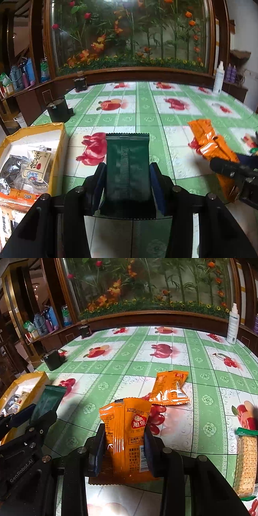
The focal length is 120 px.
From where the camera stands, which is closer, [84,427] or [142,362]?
[84,427]

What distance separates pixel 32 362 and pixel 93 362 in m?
2.366

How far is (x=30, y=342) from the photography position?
54.78 inches

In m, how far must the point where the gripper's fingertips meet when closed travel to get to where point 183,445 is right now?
0.086

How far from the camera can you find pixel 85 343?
481 mm

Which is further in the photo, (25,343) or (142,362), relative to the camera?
(25,343)

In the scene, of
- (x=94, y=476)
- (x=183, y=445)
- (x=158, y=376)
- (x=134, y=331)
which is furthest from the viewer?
(x=134, y=331)

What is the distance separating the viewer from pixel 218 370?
0.235 metres

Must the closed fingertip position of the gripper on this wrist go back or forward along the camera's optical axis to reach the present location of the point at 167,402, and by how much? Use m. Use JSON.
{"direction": "forward", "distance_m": 0.056}

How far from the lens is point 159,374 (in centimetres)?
24.4

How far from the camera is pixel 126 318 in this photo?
1.085 m

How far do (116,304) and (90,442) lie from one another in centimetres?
133.8

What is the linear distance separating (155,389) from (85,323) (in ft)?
1.706

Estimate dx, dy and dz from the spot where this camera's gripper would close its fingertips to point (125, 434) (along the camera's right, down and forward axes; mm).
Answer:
(2, -4, -28)

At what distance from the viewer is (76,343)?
1.717ft

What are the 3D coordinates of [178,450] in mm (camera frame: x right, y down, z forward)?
(65, 81, 133)

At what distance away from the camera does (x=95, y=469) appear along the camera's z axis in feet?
0.197

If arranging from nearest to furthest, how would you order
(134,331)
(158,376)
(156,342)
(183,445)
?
(183,445), (158,376), (156,342), (134,331)

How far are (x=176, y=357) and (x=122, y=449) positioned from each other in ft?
0.885

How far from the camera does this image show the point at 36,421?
0.112 metres

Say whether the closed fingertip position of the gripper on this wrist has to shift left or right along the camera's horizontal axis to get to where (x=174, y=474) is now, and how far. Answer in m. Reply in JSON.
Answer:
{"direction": "right", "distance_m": 0.031}

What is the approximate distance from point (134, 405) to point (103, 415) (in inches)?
1.30

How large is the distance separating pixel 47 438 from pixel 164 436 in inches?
7.76

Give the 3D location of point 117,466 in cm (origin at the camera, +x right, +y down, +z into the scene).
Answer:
(-0.9, 6.4, 8.2)

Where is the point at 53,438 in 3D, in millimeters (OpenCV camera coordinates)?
(-131, 89, 168)

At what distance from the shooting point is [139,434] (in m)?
0.101

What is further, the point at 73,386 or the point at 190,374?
the point at 73,386
